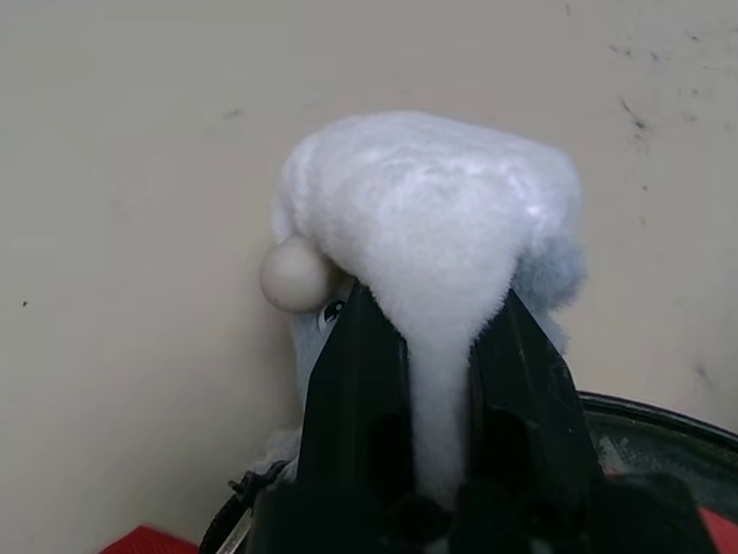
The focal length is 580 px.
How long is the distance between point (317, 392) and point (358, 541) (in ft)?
0.094

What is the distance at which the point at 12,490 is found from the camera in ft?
0.454

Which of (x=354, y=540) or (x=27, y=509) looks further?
(x=27, y=509)

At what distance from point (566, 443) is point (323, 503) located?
1.29 inches

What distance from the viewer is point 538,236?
10.4 centimetres

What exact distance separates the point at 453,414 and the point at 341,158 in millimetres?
51

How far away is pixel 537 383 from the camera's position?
0.085 metres

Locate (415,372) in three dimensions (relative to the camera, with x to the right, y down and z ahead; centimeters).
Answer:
(0.8, 1.5, 9.5)

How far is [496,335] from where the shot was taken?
0.310ft

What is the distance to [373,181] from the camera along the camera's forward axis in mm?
105

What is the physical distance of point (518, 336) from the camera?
94 mm

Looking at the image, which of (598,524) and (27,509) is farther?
(27,509)

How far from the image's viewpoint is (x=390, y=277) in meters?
0.099

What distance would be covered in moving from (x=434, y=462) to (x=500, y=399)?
1.6 centimetres

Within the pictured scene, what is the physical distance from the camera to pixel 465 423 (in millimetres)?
92

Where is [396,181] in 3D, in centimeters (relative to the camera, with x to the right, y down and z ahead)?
(0.5, -1.7, 10.3)

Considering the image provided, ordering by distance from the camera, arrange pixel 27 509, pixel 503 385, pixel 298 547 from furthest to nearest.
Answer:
pixel 27 509 → pixel 503 385 → pixel 298 547

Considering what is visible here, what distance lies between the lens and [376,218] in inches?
4.02

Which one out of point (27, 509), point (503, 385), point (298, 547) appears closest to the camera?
point (298, 547)

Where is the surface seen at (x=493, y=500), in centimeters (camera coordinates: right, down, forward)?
(1.4, 2.4, 6.4)

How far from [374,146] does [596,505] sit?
0.072 metres

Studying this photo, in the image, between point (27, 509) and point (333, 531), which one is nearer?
point (333, 531)
